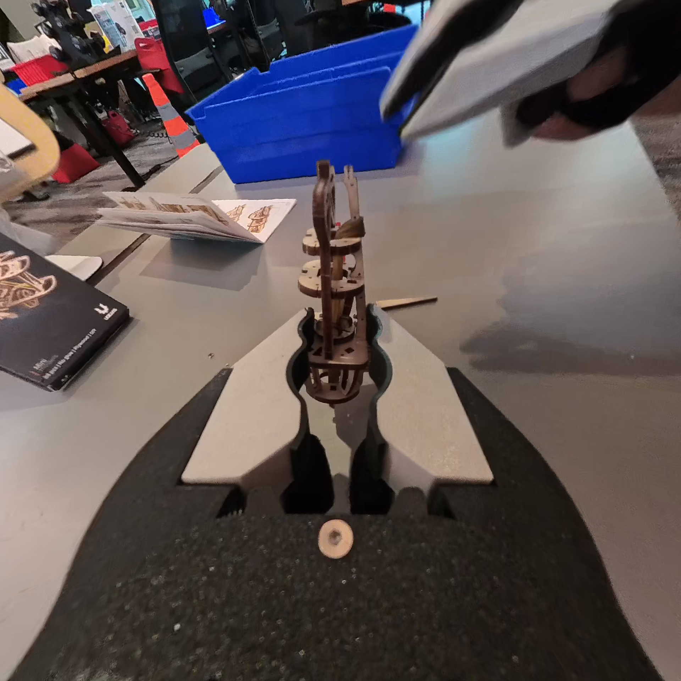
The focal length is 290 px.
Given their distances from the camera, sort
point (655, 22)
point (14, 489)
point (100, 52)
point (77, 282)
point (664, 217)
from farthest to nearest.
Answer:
point (100, 52) > point (77, 282) > point (664, 217) > point (14, 489) > point (655, 22)

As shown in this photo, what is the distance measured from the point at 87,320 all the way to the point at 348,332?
0.900ft

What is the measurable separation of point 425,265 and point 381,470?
215mm

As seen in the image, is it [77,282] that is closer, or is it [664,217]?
[664,217]

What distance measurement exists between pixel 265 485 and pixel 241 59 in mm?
3925

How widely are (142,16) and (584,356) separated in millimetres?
7825

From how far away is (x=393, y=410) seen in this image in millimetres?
80

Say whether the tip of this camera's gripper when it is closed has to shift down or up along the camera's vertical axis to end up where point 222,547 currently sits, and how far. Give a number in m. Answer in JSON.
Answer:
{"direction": "down", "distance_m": 0.050}

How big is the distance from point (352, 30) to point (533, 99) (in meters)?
2.024

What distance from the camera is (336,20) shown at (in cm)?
146.3

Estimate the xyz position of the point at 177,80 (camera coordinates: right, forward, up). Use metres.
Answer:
(-1.133, 1.982, 1.805)

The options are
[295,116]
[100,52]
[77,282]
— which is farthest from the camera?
[100,52]

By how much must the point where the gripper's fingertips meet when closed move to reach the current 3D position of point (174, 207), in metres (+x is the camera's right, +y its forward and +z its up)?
(-0.168, 0.137, 0.120)

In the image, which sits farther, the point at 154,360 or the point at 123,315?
the point at 123,315

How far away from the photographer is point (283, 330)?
0.115 m

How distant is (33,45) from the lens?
3.132 metres

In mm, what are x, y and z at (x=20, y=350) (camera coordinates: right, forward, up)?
(-262, 234, -8)

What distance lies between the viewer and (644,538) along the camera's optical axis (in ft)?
0.401

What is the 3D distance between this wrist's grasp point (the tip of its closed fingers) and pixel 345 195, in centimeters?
27.1

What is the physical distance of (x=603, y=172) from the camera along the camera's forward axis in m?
0.275

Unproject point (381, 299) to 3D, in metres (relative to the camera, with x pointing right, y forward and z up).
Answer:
(0.034, 0.240, 0.034)

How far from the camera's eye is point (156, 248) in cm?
38.8

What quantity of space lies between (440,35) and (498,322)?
0.158m

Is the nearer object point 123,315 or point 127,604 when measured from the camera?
point 127,604

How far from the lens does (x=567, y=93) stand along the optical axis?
12.0cm

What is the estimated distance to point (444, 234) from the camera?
0.894ft

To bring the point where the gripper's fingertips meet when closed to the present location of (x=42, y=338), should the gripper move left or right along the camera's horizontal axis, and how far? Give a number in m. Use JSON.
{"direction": "left", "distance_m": 0.254}
